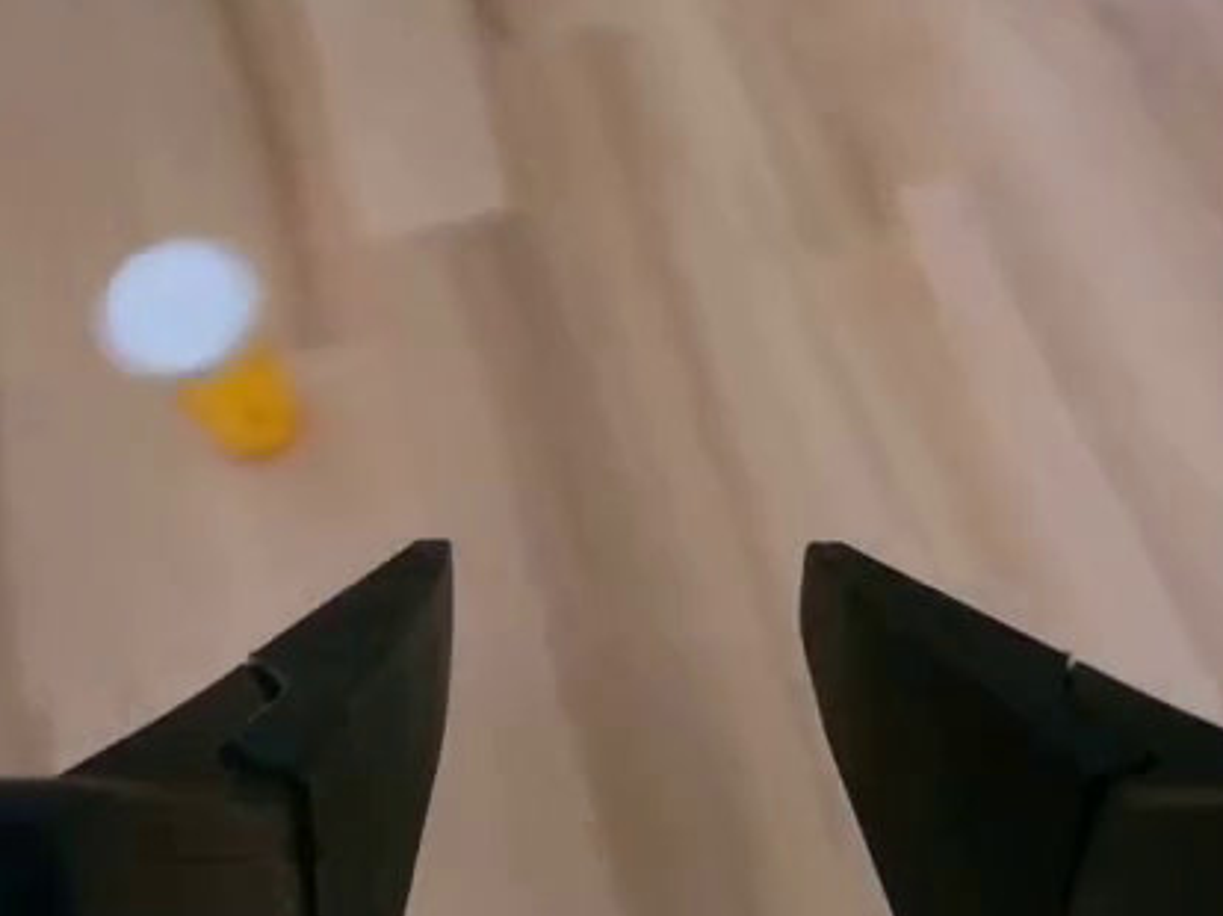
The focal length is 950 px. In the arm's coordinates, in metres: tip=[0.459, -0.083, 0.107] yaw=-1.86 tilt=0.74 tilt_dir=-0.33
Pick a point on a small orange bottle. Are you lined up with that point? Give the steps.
Small orange bottle: pixel (184, 302)
Going straight down, the gripper lands at: (578, 681)
Offset right in the picture ≈ -0.073 m
Offset up in the picture ≈ 0.057 m
Picture right, in the arm's axes = (cos(yaw), sin(yaw)) = (cos(-1.86), sin(-1.86)) = (-0.285, -0.958)
Picture up, in the arm's axes = (-sin(yaw), cos(yaw)) = (0.958, -0.285)
Move = offset right · picture right + offset up · picture up = -0.073 · (-0.285, -0.958) + 0.057 · (0.958, -0.285) = (0.075, 0.054) m
Target = tip + move = (0.459, -0.083) + (0.075, 0.054) = (0.534, -0.029) m
Distance to move = √(0.075² + 0.054²) = 0.092 m
Lined up (within 0.02 m)? 0.092 ≥ 0.02, so no
